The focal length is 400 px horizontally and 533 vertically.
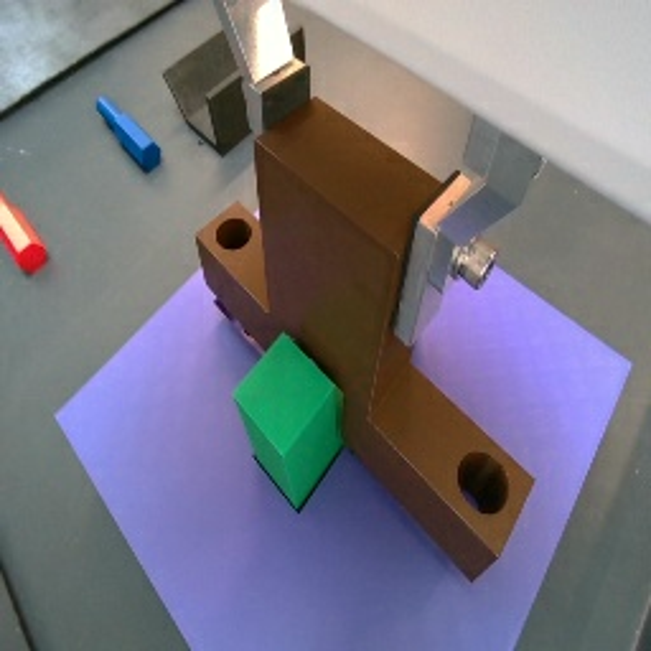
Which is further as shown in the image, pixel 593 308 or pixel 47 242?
pixel 47 242

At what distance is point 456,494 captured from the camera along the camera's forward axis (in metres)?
0.16

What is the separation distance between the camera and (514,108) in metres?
0.07

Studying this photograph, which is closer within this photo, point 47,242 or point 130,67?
point 47,242

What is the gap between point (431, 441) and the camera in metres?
0.17

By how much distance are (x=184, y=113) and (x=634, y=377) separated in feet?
1.41

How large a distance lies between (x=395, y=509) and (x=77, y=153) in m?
0.41

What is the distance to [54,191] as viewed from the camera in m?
0.39

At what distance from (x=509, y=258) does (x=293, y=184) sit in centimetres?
24.9

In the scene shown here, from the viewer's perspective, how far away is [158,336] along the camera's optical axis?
9.52 inches

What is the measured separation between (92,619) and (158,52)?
462 millimetres

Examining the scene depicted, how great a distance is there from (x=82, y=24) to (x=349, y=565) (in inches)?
21.41

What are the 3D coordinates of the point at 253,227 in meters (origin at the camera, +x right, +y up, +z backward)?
(-0.037, 0.043, -0.226)

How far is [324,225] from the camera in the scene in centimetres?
13.1

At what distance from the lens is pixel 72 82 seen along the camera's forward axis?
466 millimetres

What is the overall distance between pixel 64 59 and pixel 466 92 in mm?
550

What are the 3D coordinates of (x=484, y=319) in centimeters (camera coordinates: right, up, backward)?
(9.9, 0.4, -23.6)

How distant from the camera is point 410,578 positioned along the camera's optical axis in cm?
18.0

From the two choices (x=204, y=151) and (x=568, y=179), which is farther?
(x=204, y=151)

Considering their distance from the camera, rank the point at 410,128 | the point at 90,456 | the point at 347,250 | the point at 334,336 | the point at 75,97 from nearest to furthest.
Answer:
the point at 347,250 < the point at 334,336 < the point at 90,456 < the point at 410,128 < the point at 75,97

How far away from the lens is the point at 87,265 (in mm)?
344

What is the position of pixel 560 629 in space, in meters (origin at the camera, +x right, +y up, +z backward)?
(0.131, -0.122, -0.213)

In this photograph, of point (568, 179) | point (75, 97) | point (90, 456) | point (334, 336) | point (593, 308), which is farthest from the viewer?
point (75, 97)
